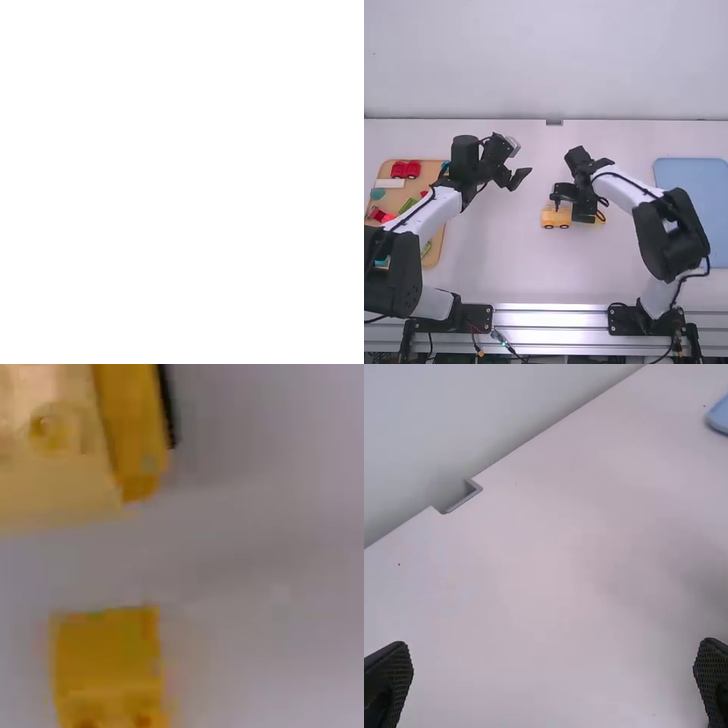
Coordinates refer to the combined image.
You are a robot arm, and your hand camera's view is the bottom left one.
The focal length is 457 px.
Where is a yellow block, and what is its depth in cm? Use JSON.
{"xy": [108, 696], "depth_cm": 11.5}
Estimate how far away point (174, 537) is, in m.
0.125
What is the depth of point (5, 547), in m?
0.121
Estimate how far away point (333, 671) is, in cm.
15.1
